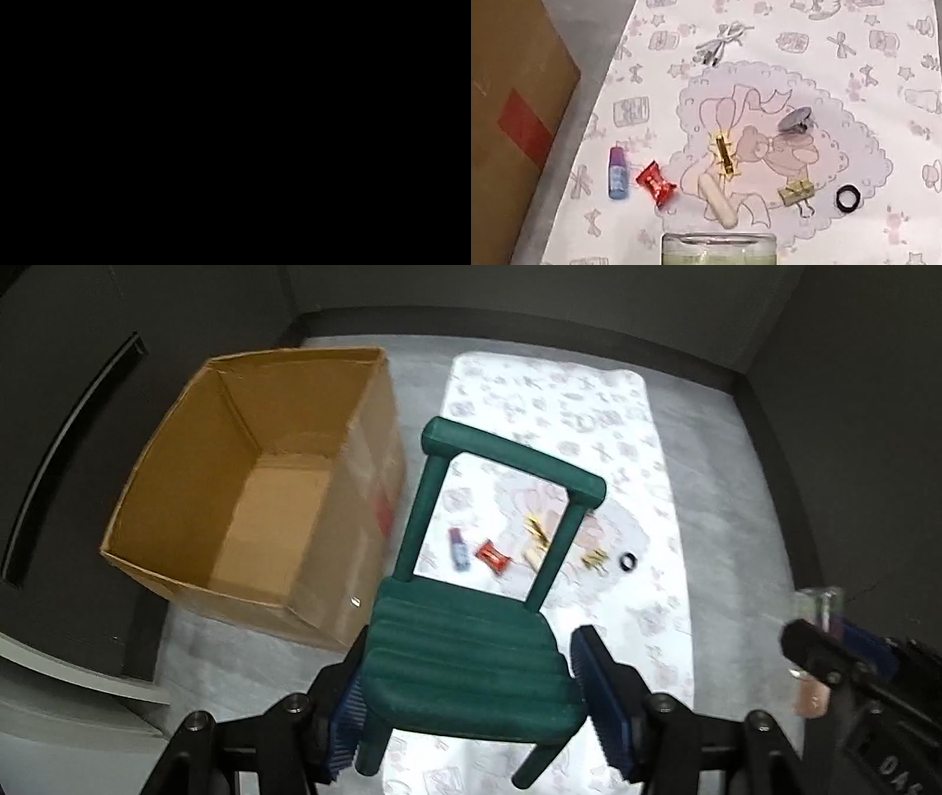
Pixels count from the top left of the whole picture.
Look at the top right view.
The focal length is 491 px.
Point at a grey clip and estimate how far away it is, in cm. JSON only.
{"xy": [796, 119], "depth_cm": 50.7}
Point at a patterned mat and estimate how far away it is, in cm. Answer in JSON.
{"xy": [791, 46], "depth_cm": 56.1}
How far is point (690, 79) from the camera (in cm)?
55.8
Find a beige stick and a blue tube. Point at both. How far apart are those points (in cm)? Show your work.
Beige stick: pixel (717, 199), depth ≈ 47.5 cm
Blue tube: pixel (617, 173), depth ≈ 50.0 cm
Difference in the image plane ≈ 10.5 cm
Depth difference = 50.0 − 47.5 = 2.5 cm
Distance = √(difference in the image plane² + depth difference²) = √(10.5² + 2.5²) = 10.8 cm
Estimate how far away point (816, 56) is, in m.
0.549
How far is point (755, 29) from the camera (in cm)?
58.1
